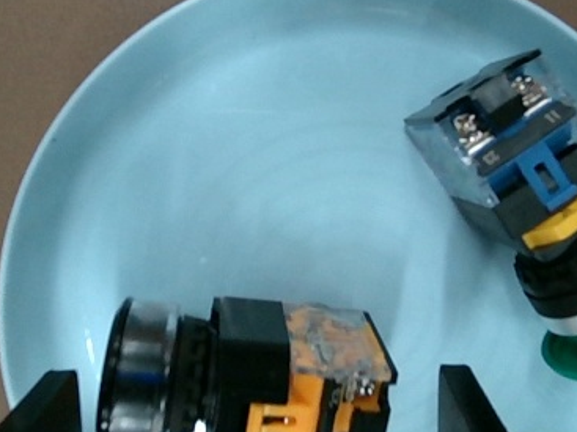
quick check: the green-capped switch at column 547, row 208 left or right of the tool tip
right
Approach-axis distance from fingertips to the light blue plate at column 263, row 128, please. In cm, please.
1.3 cm
Tell me the distance from the viewpoint to the orange switch at column 247, row 387. In cm, please.
13.4 cm
